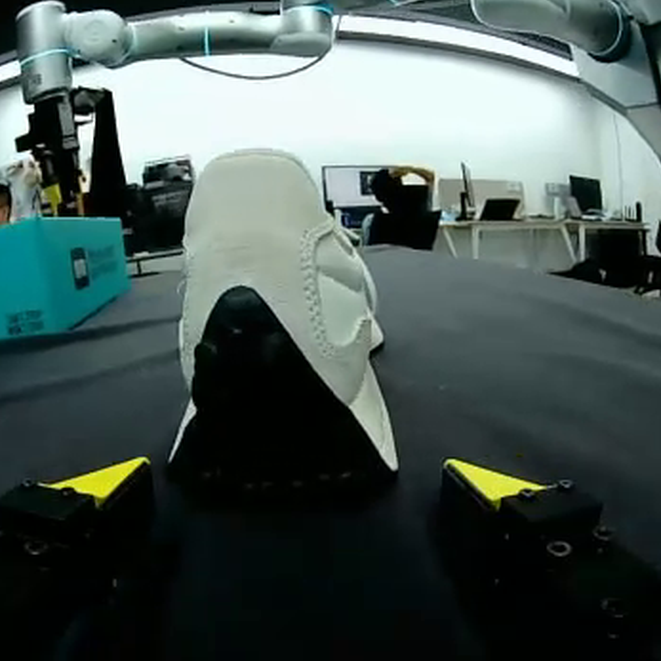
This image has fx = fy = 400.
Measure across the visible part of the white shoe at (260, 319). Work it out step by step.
Physical span ~ 6.6 cm
Edge pixels: (181, 319), (374, 319)
Apparent span = 374 - 181 = 193 px
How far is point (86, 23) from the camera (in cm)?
47.9
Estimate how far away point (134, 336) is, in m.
0.38
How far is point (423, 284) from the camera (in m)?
0.50
